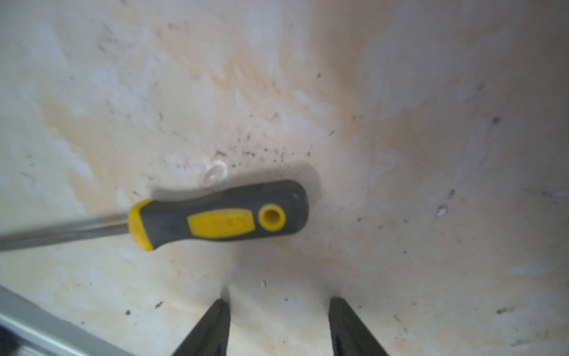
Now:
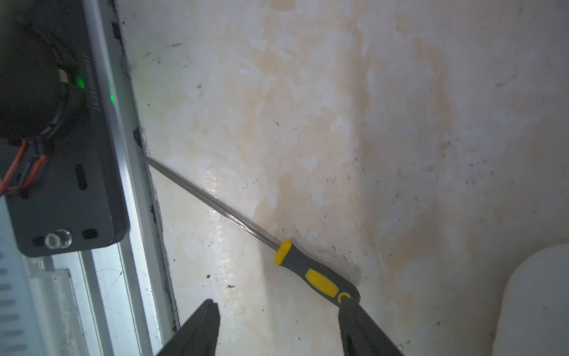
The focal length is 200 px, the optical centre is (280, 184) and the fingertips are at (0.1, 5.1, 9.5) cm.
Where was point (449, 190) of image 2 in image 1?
out of view
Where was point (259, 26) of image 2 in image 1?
out of view
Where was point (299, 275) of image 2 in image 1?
[189, 238]
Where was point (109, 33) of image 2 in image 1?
out of view
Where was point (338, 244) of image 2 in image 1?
[221, 140]
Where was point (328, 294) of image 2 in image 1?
[243, 231]
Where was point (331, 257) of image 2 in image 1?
[230, 171]
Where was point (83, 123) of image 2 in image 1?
out of view
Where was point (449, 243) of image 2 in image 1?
out of view
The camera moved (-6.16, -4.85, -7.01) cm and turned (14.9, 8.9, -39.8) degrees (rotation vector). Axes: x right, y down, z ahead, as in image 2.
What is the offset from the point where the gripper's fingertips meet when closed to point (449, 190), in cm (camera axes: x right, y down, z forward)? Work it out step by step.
In image 1: out of view, so can't triangulate
Estimated depth ≈ 13.2 cm
Right of the camera = (x - centre x) · depth / focal length = (449 - 280) · 13.2 / 200 = 11.2 cm
Down from the camera = (y - centre y) · depth / focal length = (190 - 184) · 13.2 / 200 = 0.4 cm
From the fingertips = (right, down, depth) - fingertips = (11.2, 0.4, 13.2) - (0.1, 5.1, 9.5) = (11.1, -4.7, 3.7) cm
Would closing now pinch that exact spot? no
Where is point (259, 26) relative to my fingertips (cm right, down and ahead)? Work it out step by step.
In image 1: out of view, so can't triangulate
Estimated depth ≈ 12.8 cm
Right of the camera ≈ -1.4 cm
Down from the camera ≈ -9.4 cm
From the fingertips = (right, down, depth) - fingertips = (-1.4, -9.4, 12.8) - (0.1, 5.1, 9.5) = (-1.5, -14.5, 3.3) cm
Would closing now pinch that exact spot? no
